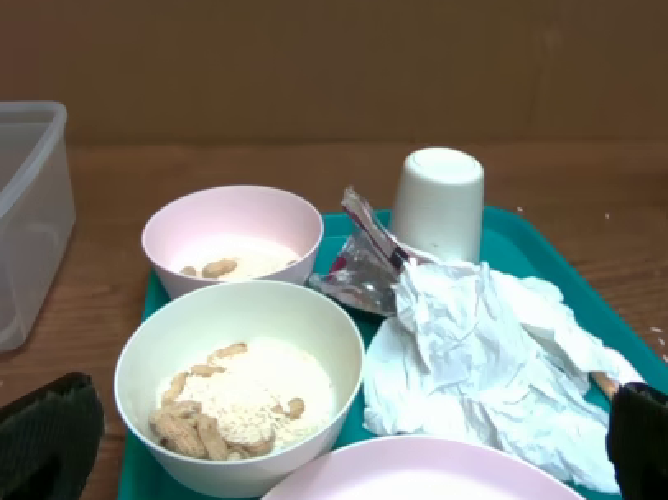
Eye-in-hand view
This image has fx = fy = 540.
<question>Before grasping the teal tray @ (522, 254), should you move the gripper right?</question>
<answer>Yes</answer>
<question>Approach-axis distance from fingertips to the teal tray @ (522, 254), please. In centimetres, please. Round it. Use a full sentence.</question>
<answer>The forward distance from the fingertips along the gripper's pointing direction to the teal tray @ (522, 254) is 30 centimetres.</answer>
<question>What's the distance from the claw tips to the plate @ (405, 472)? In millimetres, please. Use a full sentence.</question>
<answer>The Euclidean distance from the gripper fingertips to the plate @ (405, 472) is 178 millimetres.</answer>
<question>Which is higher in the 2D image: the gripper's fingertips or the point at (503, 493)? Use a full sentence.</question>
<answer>The gripper's fingertips are higher in the 2D image.</answer>
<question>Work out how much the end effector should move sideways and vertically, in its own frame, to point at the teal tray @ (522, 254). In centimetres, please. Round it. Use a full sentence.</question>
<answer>To line the gripper up with the teal tray @ (522, 254) in its own frame, it should move 13 centimetres right and 15 centimetres down.</answer>
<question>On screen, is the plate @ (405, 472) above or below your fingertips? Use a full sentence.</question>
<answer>The plate @ (405, 472) appears below the fingertips in the shot.</answer>
